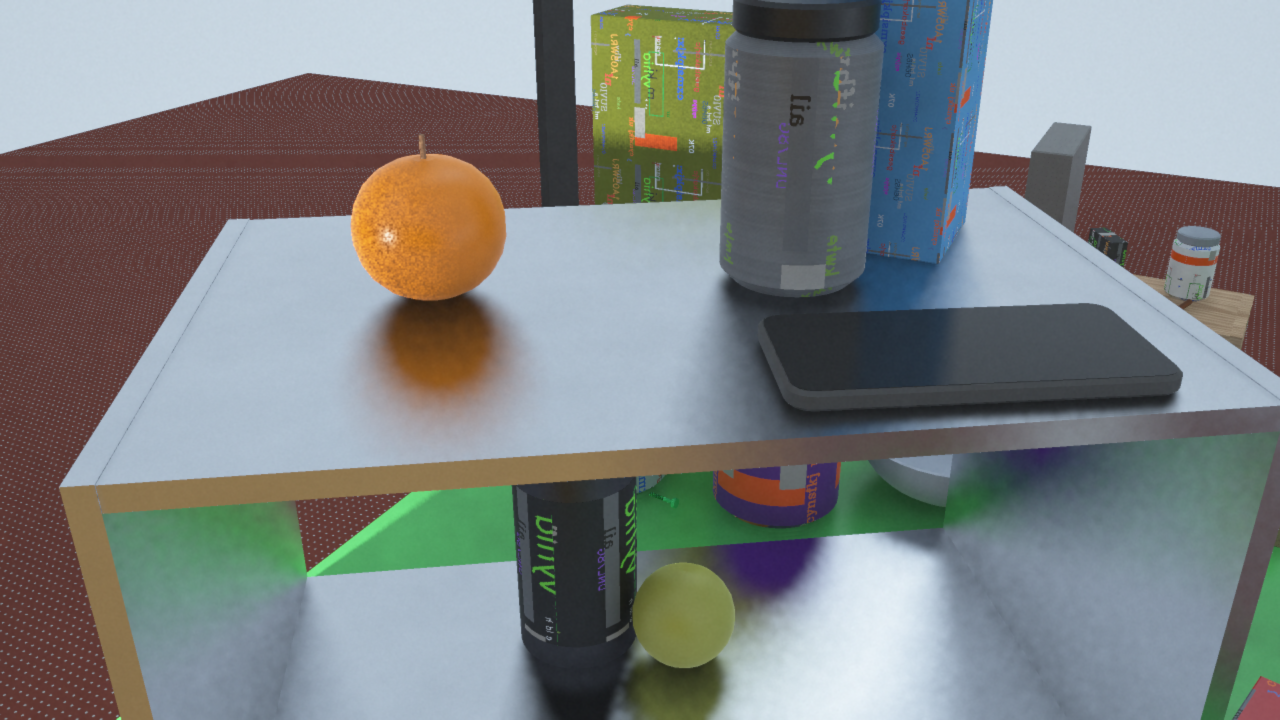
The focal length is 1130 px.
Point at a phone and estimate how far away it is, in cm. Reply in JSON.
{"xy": [961, 357], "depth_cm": 42.5}
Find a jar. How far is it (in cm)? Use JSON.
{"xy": [799, 143], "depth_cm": 46.5}
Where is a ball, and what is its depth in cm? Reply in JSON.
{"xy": [683, 615], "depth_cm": 59.4}
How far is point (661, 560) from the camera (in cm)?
71.6
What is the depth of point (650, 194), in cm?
85.6
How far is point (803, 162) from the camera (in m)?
0.468
